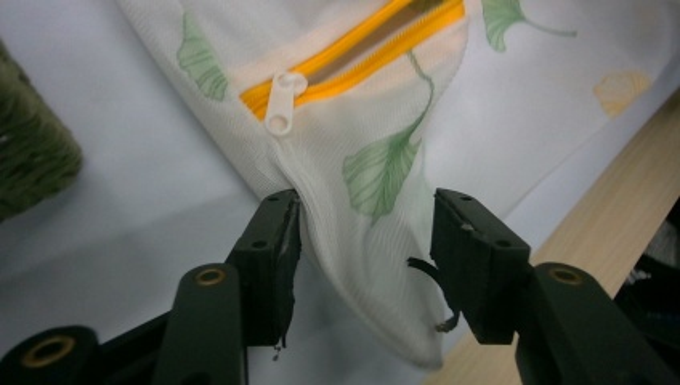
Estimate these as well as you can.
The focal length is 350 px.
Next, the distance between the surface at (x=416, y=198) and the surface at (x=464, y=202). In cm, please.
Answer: 2.1
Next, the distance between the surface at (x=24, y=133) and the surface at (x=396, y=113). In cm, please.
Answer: 9.0
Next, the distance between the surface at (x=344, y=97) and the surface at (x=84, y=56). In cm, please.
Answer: 7.7
